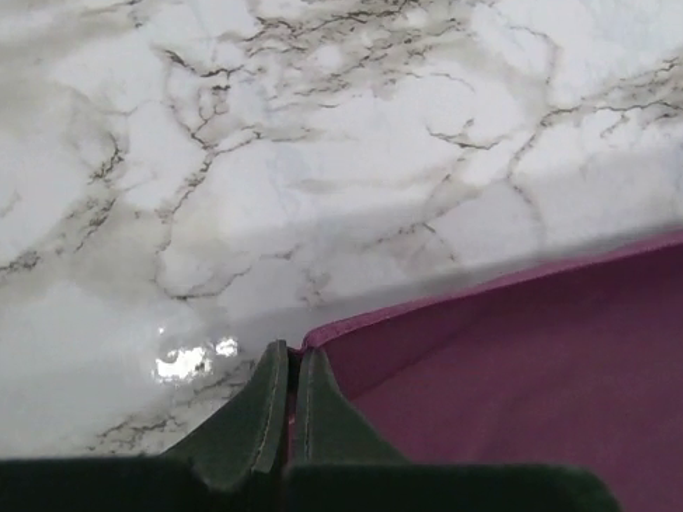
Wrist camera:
1. Camera-to-spot at (212,387) range? Round it.
roughly 21 centimeters
2. Tell me the distance from the camera to the spot at (261,84). Round it.
roughly 23 centimeters
3. Guess how far the spot at (544,140) is from the lens. Round it.
roughly 24 centimeters
4. The spot at (377,124) and the spot at (390,206): distance? Round it.
roughly 3 centimeters
